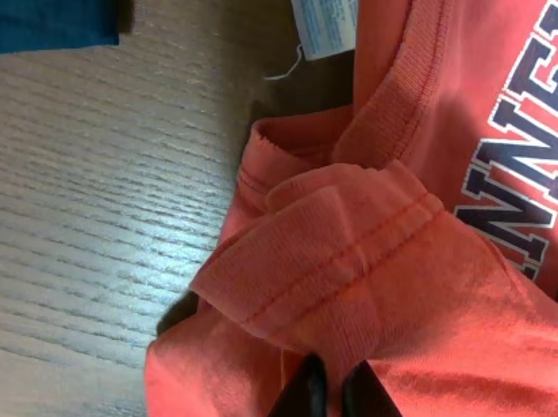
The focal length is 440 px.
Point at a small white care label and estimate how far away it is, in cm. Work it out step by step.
Position in the image: (320, 27)
Edge pixels: (296, 19), (356, 19)
Span in the image = 356 - 296 = 60 px
Real span ≈ 2.0 cm
Depth = focal length · real span / span in the image = 440 · 2.0 / 60 = 14.7 cm
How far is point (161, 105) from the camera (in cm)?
14.6
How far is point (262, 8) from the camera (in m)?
0.142
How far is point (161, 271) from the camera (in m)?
0.163
